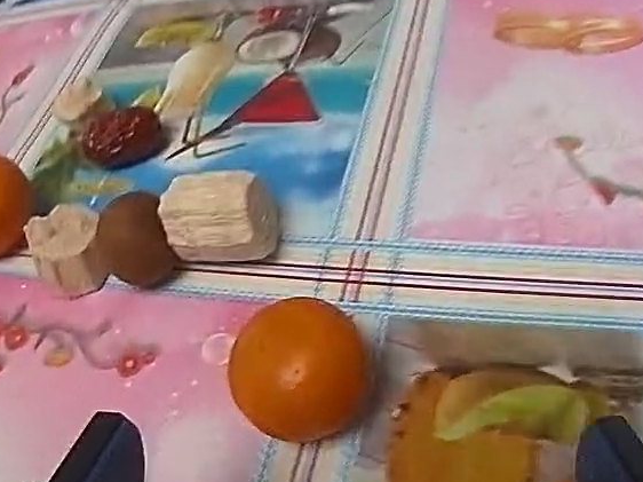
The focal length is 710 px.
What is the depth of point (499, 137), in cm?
21.0
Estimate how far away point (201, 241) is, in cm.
18.4
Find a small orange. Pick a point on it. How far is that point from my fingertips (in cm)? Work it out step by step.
Where the fingertips would meet: at (358, 430), depth ≈ 12.9 cm
Small orange: at (298, 369), depth ≈ 14.4 cm
Ahead = object depth - fingertip depth = 14.4 - 12.9 = 1.5 cm
Right of the fingertips ≈ -1.2 cm
Down from the fingertips ≈ -0.9 cm
Total distance = √(ahead² + right² + down²) = √(1.5² + (-1.2)² + (-0.9)²) = 2.1 cm
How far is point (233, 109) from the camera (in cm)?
24.3
